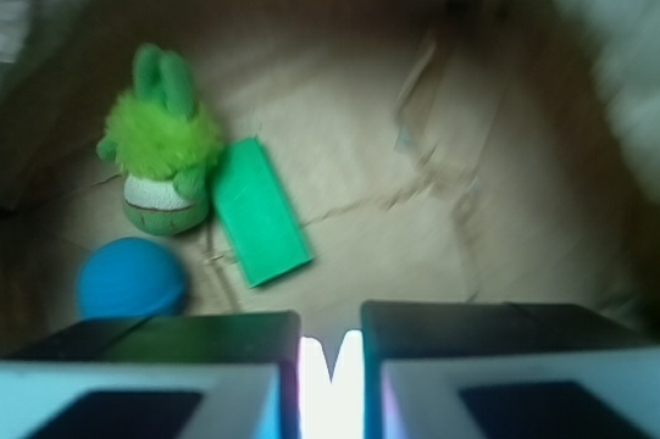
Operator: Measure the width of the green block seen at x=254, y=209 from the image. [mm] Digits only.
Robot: 29
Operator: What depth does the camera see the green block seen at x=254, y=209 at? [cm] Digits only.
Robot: 17.1
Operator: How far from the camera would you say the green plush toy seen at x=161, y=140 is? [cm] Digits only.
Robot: 14.6
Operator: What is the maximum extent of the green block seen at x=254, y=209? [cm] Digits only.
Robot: 5.8
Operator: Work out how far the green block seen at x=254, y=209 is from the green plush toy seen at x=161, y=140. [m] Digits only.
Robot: 0.047
